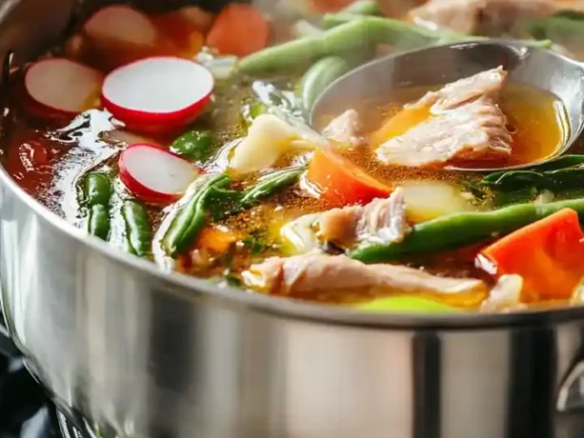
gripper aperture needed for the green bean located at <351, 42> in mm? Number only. 12
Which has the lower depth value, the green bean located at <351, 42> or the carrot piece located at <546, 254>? carrot piece
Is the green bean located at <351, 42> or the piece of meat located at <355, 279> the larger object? green bean
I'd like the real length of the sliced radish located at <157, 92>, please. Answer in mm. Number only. 33
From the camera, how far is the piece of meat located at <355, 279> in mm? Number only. 460
